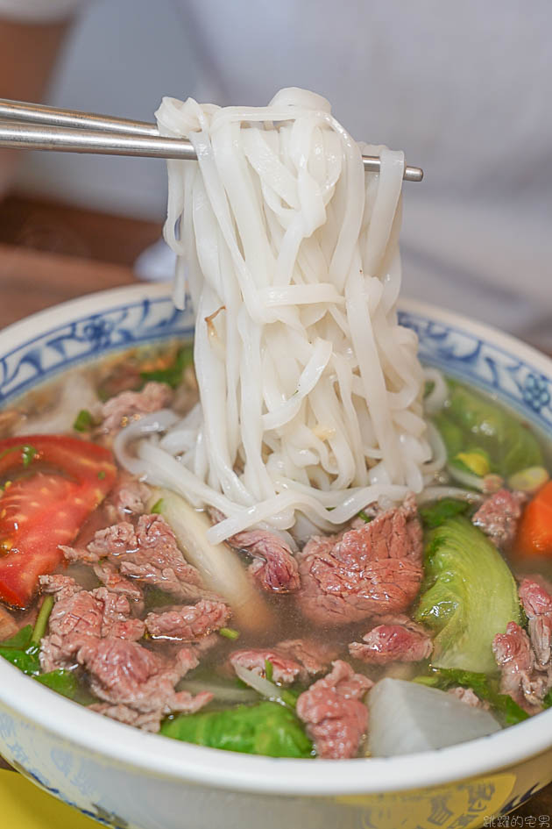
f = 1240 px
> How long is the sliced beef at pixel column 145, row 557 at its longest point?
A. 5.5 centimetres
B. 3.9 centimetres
A.
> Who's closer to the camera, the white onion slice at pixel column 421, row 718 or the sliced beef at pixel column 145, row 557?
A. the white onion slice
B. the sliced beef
A.
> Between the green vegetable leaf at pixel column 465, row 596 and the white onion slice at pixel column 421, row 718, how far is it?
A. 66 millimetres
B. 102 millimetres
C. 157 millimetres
A.
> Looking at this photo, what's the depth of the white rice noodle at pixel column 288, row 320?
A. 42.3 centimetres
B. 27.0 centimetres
A.
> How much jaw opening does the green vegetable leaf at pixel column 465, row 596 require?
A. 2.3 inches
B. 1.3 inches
B.
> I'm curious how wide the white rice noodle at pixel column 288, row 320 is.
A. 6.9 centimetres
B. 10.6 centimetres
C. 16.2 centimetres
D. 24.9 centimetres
A.
